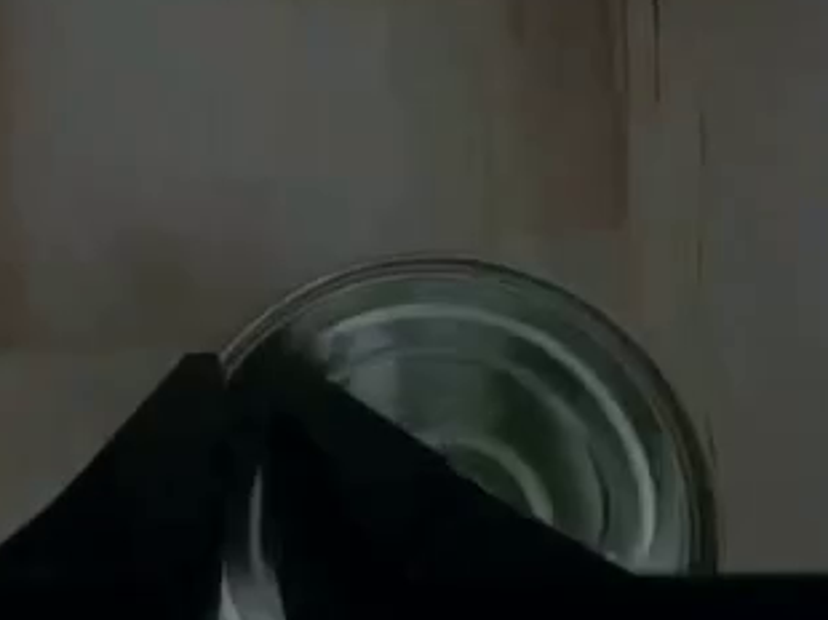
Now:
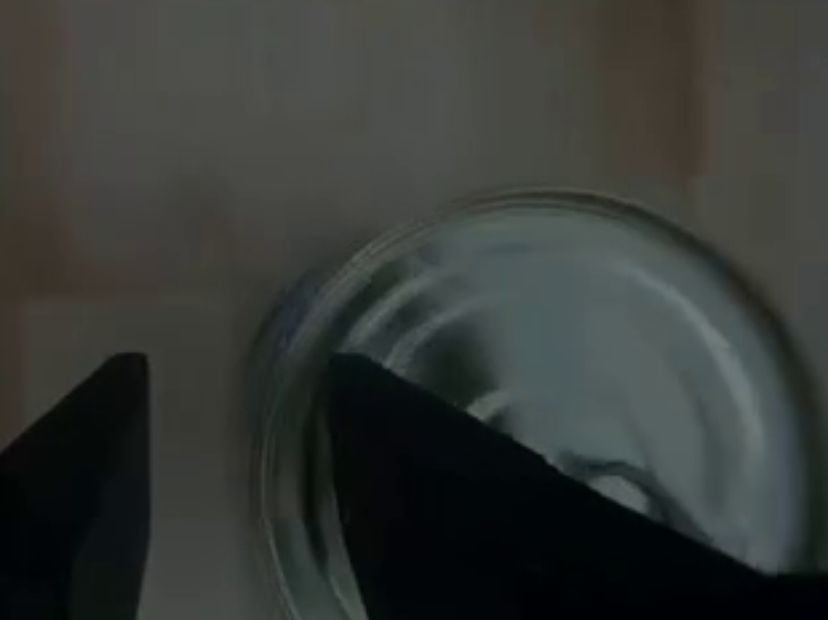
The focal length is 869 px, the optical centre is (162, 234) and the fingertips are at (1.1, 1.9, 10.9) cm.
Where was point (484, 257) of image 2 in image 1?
[386, 315]
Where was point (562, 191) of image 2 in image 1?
[457, 258]
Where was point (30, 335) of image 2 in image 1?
out of view
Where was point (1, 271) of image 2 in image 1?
out of view
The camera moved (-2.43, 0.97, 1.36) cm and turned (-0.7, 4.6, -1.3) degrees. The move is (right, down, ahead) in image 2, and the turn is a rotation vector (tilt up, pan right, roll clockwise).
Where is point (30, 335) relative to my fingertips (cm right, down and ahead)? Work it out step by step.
Same point in image 1: out of view, so can't triangulate
Depth ≈ 15.9 cm
Right of the camera = (x − centre x) × depth ÷ focal length = (30 − 162) × 15.9 ÷ 869 = -2.4 cm
Down from the camera = (y − centre y) × depth ÷ focal length = (335 − 234) × 15.9 ÷ 869 = 1.8 cm
Offset = (right, down, depth) − fingertips = (-2.4, 1.8, 15.9) − (1.1, 1.9, 10.9) = (-3.5, -0.1, 5.0) cm
Between the fingers? no
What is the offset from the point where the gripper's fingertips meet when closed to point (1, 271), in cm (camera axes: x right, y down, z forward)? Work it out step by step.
Same point in image 1: out of view, so can't triangulate
Depth ≈ 15.9 cm
Right of the camera = (x − centre x) × depth ÷ focal length = (1 − 162) × 15.9 ÷ 869 = -2.9 cm
Down from the camera = (y − centre y) × depth ÷ focal length = (271 − 234) × 15.9 ÷ 869 = 0.7 cm
Offset = (right, down, depth) − fingertips = (-2.9, 0.7, 15.9) − (1.1, 1.9, 10.9) = (-4.0, -1.2, 5.0) cm
Between the fingers? no
